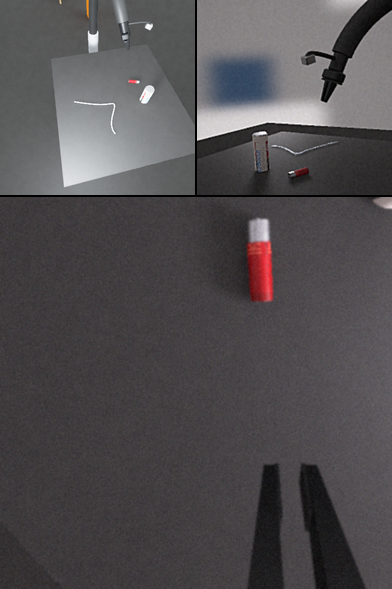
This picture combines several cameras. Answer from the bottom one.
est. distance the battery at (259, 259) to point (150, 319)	11.6 centimeters
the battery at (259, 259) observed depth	31.7 centimeters
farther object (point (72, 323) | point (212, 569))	point (212, 569)
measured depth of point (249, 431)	38.9 centimeters
